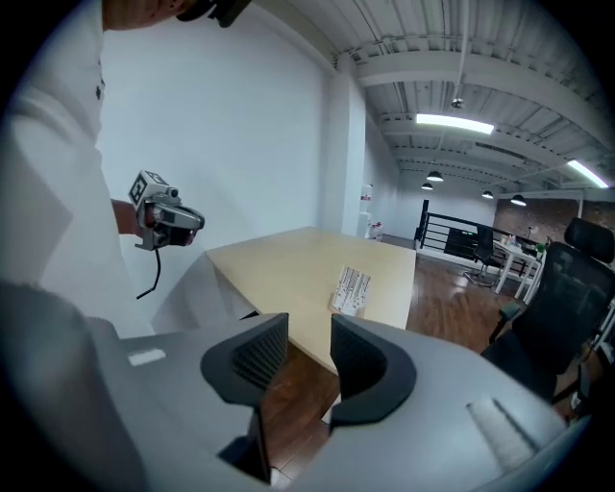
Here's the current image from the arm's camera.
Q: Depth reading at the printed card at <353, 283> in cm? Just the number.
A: 36.8
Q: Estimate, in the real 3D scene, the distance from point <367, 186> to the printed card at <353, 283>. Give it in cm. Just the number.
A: 206.3
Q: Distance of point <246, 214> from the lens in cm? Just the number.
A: 96.3
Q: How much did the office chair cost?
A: I can't tell the chair's price from a photo.
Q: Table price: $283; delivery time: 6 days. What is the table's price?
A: The table's price is $283.
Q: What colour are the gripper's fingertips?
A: Black.
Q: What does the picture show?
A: A fisheye view past a gripper's two black jaws shows a light wooden table with a printed item on it, in a bright room with office chairs, white walls and a wooden floor.
